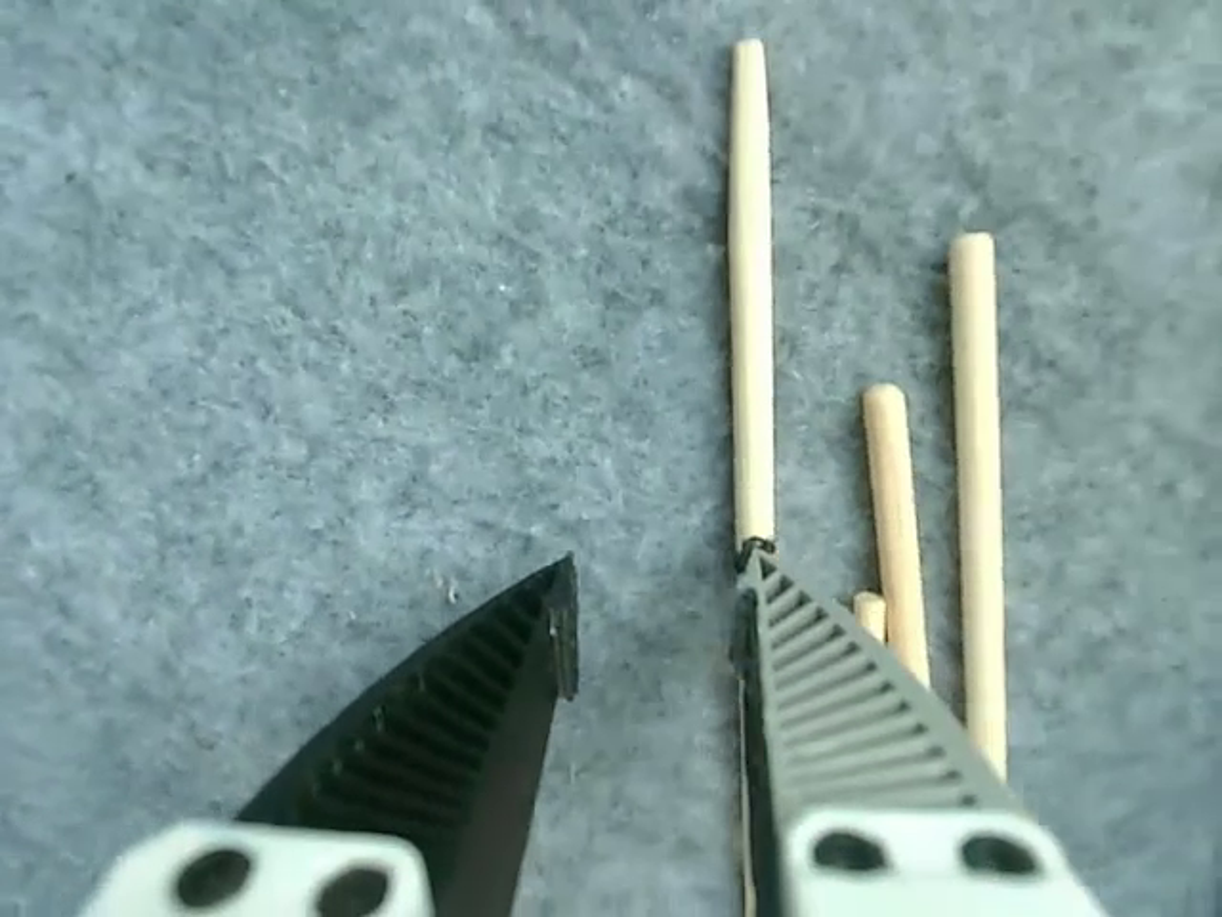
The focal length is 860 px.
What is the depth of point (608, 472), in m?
0.125
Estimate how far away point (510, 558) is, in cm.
12.8
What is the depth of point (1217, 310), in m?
0.122
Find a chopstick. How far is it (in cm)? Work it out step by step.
Location: (749, 287)
Endpoints: (747, 41), (754, 537)
Span in the image = sqrt((754 - 747)**2 + (537 - 41)**2) = 496 px
Actual span ~ 6.6 cm
Distance from the camera = focal length * actual span / span in the image = 860 * 6.6 / 496 = 11.4 cm
